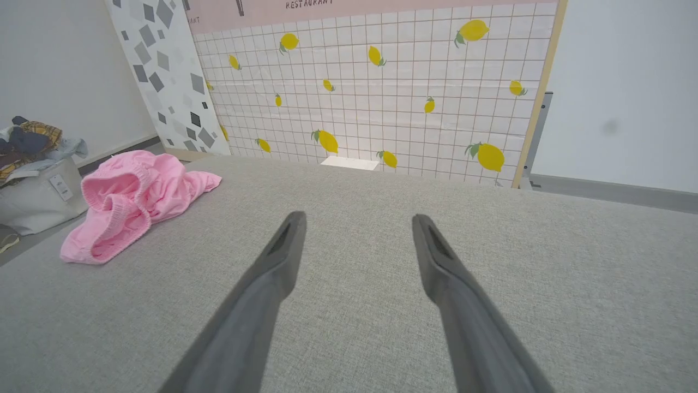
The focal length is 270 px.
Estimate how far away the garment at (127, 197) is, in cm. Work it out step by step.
True size ~ 10.9 cm
Edge pixels: (104, 162), (148, 229)
Size in the image = sqrt((148 - 104)**2 + (229 - 162)**2) = 80 px
Depth = focal length * true size / size in the image = 270 * 10.9 / 80 = 36.8 cm
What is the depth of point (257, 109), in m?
1.132
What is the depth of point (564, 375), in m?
0.177
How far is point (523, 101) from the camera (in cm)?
72.7
